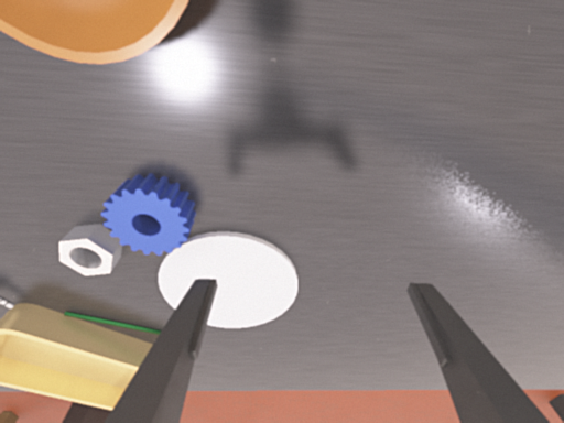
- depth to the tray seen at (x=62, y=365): 23.0 cm
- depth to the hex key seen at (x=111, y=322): 19.9 cm
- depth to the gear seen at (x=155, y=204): 12.5 cm
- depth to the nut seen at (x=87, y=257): 15.5 cm
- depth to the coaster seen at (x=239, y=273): 17.0 cm
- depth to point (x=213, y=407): 181.8 cm
